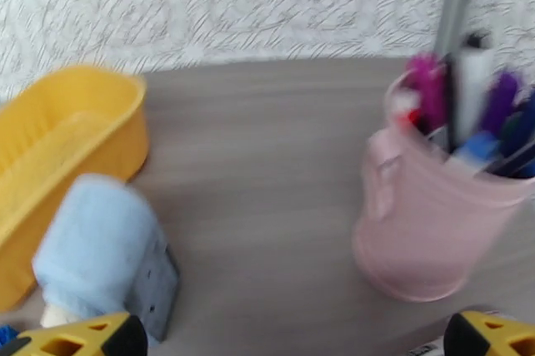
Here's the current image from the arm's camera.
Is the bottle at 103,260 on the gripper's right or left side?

Left.

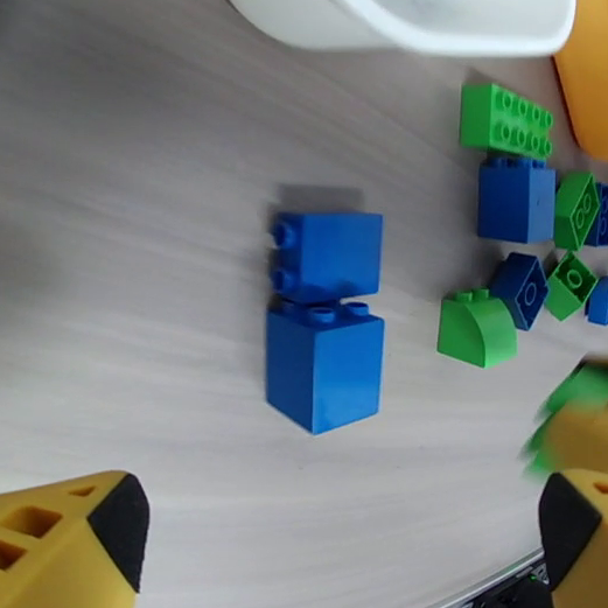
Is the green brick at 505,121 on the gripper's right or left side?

Right.

